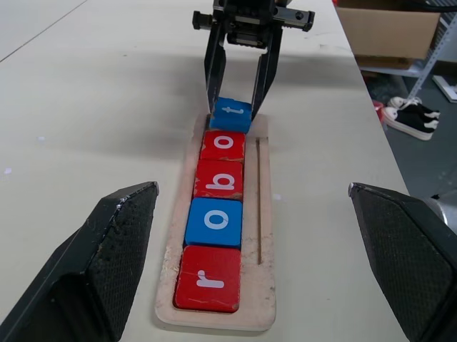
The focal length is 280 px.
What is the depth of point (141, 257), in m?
0.09
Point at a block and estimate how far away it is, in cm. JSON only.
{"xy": [208, 279], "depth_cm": 13.9}
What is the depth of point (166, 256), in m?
0.15
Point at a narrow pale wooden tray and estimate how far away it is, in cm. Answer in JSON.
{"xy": [255, 313], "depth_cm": 13.5}
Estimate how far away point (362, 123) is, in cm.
24.5
